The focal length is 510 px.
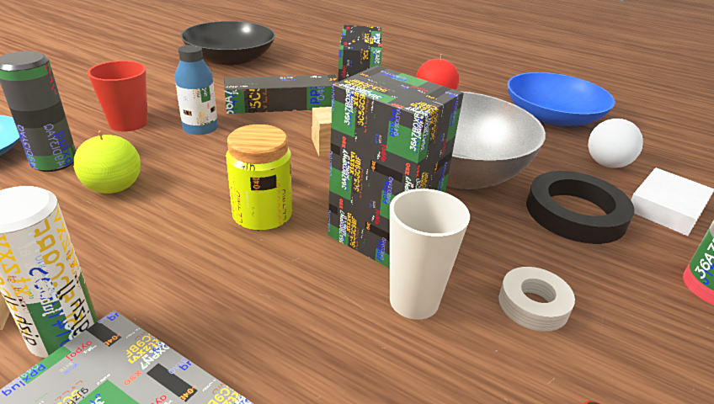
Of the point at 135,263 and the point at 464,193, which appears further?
the point at 464,193

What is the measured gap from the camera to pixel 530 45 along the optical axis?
1149mm

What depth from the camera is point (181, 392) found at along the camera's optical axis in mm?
365

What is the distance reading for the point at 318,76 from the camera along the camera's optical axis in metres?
0.820

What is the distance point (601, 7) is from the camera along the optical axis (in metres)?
1.483

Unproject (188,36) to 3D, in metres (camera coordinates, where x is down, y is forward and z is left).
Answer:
(-0.311, 0.959, 0.317)

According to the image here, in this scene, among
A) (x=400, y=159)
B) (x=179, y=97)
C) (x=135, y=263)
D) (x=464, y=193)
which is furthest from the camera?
(x=179, y=97)

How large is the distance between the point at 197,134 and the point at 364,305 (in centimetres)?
39.0

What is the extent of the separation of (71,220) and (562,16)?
1.298 m

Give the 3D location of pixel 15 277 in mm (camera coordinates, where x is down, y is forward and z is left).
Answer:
(52, 351, 235)

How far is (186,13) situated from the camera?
119.7 centimetres

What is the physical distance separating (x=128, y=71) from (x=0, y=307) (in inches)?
16.00

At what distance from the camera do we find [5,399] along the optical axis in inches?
13.92

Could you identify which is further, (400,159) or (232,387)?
(400,159)

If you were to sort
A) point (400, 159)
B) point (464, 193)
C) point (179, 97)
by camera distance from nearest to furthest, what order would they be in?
1. point (400, 159)
2. point (464, 193)
3. point (179, 97)

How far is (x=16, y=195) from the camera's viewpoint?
356mm

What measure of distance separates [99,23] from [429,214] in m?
0.977

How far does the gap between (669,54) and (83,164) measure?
3.941 ft

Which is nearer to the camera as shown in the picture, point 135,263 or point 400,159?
point 400,159

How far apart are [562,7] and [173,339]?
142.3 cm

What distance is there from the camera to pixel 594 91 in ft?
2.784

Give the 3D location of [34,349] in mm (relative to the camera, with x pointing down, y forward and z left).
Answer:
(115, 397, 251)

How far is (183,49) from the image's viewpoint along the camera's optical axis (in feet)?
2.201
